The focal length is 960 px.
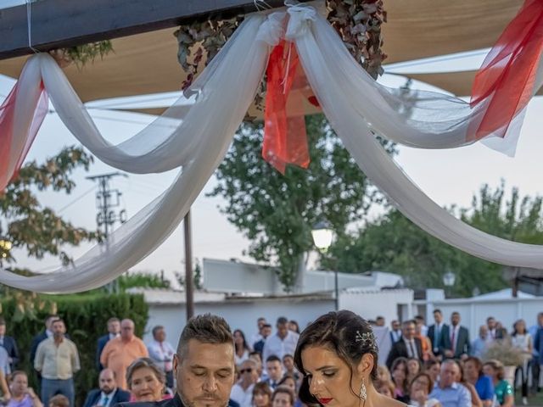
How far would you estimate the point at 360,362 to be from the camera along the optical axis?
2932 millimetres

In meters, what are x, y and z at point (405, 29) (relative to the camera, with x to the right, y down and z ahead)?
(0.78, -1.01, 5.55)

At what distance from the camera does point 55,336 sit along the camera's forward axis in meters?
11.8

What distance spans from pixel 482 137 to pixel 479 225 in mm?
41000

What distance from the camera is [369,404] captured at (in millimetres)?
2945

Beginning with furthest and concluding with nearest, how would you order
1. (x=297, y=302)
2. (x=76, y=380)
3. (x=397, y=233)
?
(x=397, y=233)
(x=297, y=302)
(x=76, y=380)

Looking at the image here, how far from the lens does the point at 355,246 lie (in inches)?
1918

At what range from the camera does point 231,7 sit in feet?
13.2

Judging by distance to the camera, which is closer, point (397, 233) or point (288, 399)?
point (288, 399)

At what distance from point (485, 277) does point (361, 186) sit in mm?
20458

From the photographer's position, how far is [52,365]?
38.3ft

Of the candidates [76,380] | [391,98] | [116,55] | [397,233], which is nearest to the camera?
[391,98]

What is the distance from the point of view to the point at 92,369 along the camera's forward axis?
15.8 metres

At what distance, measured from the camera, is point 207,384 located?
3.09 meters

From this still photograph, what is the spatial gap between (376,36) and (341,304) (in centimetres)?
1990

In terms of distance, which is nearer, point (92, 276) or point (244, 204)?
point (92, 276)

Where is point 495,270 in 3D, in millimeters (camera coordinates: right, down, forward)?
(11026, 3285, 47125)

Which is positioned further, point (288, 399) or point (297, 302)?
point (297, 302)

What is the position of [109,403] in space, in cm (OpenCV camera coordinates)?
(-131, 162, 773)

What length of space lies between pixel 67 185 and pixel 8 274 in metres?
6.52

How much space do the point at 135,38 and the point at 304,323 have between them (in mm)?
18424

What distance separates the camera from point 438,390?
8.88 metres

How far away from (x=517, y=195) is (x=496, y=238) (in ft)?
134
